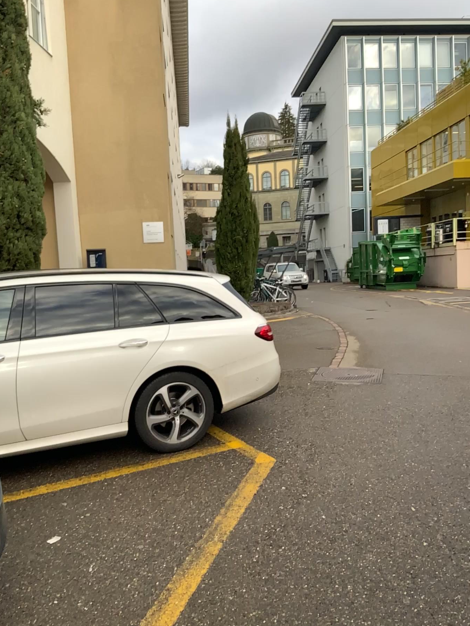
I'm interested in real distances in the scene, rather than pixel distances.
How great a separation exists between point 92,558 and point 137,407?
1560mm

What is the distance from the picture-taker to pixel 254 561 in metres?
2.86

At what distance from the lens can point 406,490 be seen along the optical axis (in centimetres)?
362

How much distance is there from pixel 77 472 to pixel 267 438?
1.54 metres

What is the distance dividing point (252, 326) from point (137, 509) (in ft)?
6.44

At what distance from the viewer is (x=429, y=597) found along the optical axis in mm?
2522

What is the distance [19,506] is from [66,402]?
79 cm

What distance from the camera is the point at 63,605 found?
8.36 feet

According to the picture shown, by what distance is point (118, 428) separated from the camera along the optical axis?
427 cm

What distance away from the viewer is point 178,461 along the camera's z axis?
4219 mm

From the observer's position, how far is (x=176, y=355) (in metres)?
4.42

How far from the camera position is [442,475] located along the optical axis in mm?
3852

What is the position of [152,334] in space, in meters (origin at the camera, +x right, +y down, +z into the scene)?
(-0.67, 0.17, 4.53)

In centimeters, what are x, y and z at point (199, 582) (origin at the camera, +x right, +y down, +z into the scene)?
(-17, 130, 269)

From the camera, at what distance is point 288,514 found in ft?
11.0

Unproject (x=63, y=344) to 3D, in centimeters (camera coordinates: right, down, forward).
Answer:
(-126, 23, 413)

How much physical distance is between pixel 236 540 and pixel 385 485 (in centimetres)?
119

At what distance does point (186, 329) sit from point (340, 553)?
2.33 m
